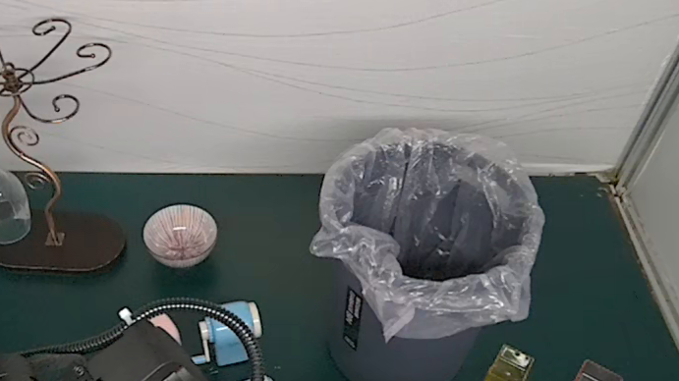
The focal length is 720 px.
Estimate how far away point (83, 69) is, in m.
0.90
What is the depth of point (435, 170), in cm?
89.2
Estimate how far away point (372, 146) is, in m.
0.87
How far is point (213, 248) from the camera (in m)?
1.09
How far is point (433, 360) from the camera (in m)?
0.98
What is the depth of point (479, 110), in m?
1.17
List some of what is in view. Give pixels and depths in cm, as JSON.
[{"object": "yellow transparent shavings tray", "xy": [509, 371], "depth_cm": 99.5}, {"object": "grey trash bin", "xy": [408, 367], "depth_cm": 98.0}, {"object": "striped ceramic bowl", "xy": [179, 235], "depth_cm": 113.5}, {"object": "clear plastic bin liner", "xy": [432, 228], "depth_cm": 97.3}, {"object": "dark oval glass rack", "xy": [90, 244], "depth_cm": 113.3}]
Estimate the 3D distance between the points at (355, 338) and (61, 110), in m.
0.45
